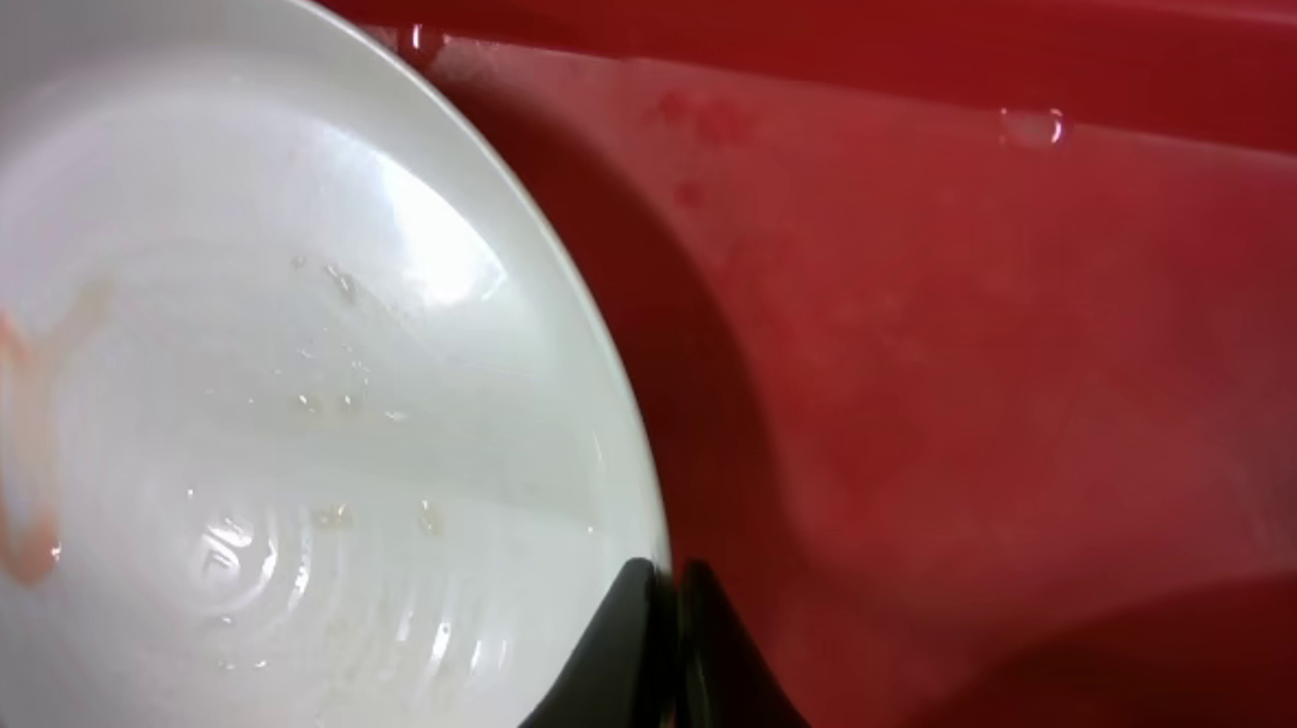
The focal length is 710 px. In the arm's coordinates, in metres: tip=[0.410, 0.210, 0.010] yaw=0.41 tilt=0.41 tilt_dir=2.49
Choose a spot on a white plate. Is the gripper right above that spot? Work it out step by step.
White plate: pixel (316, 433)
Going straight down, the gripper lands at: (688, 546)
Gap right in the image ≈ -0.062 m
Gap up in the image ≈ 0.015 m
Image right, in the arm's axes = (cos(yaw), sin(yaw)) = (cos(0.41), sin(0.41)) = (0.917, 0.399)
Image up, in the arm's axes = (-sin(yaw), cos(yaw)) = (-0.399, 0.917)
Move = gap right × image right + gap up × image up = -0.062 × (0.917, 0.399) + 0.015 × (-0.399, 0.917) = (-0.063, -0.011) m
Target = tip + move = (0.410, 0.210) + (-0.063, -0.011) = (0.347, 0.199) m
Length of the move = √((-0.063)² + (-0.011)²) = 0.064 m
Lined up (within 0.02 m)? 0.064 ≥ 0.02, so no
